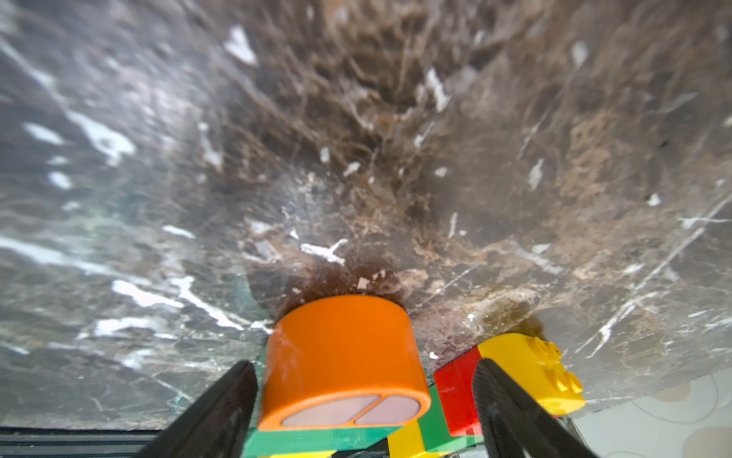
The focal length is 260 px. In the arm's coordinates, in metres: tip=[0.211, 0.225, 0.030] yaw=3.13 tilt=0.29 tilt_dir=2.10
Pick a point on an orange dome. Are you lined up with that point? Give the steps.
Orange dome: at (340, 357)
Spot straight below the gripper: (366, 374)
Gap right in the image ≈ -0.009 m
Gap up in the image ≈ 0.017 m
Image right, in the arm's axes = (cos(yaw), sin(yaw)) = (cos(3.13), sin(3.13)) = (-1.000, 0.012)
Image up, in the arm's axes = (-sin(yaw), cos(yaw)) = (-0.012, -1.000)
Move = gap right × image right + gap up × image up = -0.009 × (-1.000, 0.012) + 0.017 × (-0.012, -1.000) = (0.009, -0.017) m
Goal = tip + move = (0.211, 0.225) + (0.009, -0.017) = (0.220, 0.208) m
Length of the move = √(0.009² + (-0.017)²) = 0.019 m
Lined up (within 0.02 m)? 0.019 < 0.02, so yes
